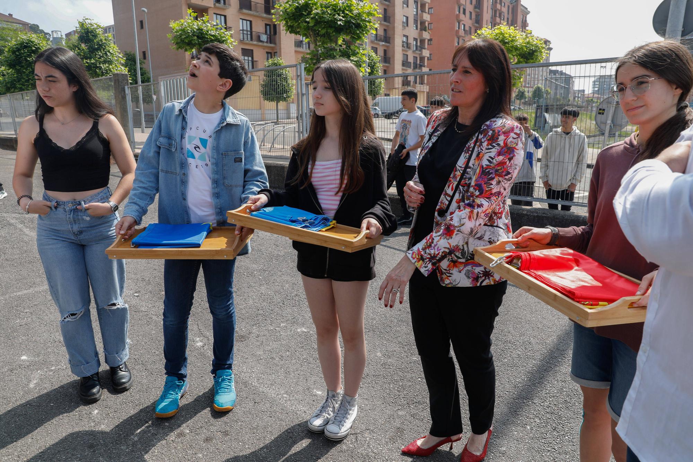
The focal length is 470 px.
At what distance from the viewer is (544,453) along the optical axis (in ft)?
8.16

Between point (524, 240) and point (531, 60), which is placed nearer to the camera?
point (524, 240)

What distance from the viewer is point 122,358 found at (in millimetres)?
3150

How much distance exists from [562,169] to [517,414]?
4178mm

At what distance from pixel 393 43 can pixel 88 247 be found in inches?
2406

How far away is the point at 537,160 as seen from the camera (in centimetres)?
642

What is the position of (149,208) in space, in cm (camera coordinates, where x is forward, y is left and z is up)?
(820, 342, 39)

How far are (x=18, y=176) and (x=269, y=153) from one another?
6903 millimetres

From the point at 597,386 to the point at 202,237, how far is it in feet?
6.28

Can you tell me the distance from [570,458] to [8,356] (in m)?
3.82

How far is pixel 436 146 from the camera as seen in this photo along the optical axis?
2277 millimetres

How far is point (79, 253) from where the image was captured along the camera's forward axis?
2.97 metres

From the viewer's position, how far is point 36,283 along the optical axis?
495 cm

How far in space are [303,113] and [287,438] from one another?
7.44 m

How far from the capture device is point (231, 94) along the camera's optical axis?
2.91 meters

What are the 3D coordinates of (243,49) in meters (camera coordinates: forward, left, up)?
(45.09, 9.89, 17.34)

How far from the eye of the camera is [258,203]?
253cm

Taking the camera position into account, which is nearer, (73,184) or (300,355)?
(73,184)

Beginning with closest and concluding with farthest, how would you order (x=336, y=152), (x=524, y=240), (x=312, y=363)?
(x=524, y=240)
(x=336, y=152)
(x=312, y=363)

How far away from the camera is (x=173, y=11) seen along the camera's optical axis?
42812mm

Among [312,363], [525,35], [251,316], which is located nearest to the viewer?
[312,363]

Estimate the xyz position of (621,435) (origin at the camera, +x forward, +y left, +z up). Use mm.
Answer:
(1164, -678, -506)

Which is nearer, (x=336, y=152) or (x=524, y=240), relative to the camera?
(x=524, y=240)
